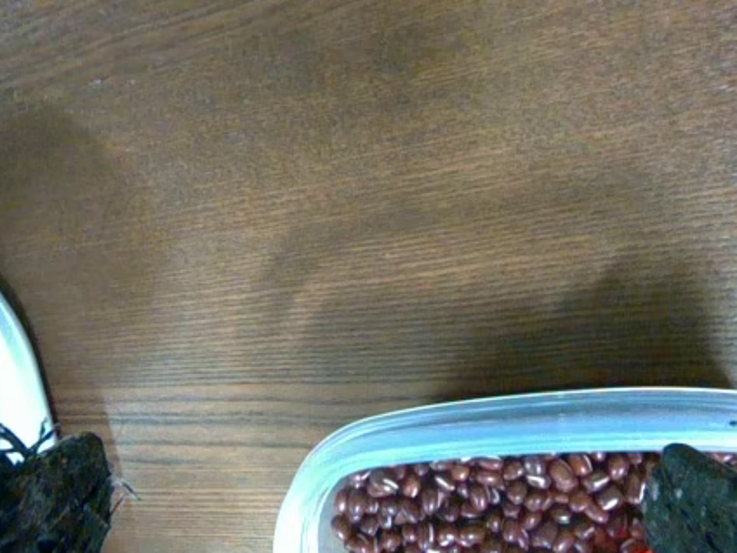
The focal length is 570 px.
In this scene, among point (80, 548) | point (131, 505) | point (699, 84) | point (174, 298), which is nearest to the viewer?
point (80, 548)

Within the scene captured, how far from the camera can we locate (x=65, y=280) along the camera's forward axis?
0.266 metres

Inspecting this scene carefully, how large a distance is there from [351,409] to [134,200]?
13.0 centimetres

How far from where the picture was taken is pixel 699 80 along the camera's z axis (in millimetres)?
172

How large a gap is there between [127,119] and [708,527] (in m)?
0.245

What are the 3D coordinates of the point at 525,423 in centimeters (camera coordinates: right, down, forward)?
(3.8, 3.5, 13.6)

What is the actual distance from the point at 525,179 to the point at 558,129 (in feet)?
0.065

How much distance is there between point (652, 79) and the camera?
0.177m

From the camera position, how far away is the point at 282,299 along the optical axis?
231mm

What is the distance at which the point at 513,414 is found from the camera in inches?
5.45

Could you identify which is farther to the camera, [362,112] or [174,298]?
[174,298]

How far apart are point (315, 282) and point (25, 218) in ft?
0.493

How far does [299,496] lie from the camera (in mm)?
153

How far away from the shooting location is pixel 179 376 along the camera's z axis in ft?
0.829

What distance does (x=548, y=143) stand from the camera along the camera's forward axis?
0.190m

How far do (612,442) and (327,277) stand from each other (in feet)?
0.408

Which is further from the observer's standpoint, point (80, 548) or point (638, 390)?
point (638, 390)

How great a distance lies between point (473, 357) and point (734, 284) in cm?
8.9

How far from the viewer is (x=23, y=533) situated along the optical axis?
0.250ft

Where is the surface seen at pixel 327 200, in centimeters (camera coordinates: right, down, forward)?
(-1.6, -2.9, 21.8)

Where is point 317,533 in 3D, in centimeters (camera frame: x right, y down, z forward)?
(-1.4, 7.3, 16.2)

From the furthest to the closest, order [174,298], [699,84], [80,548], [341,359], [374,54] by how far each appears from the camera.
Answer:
[174,298], [341,359], [374,54], [699,84], [80,548]

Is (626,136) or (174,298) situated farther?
(174,298)
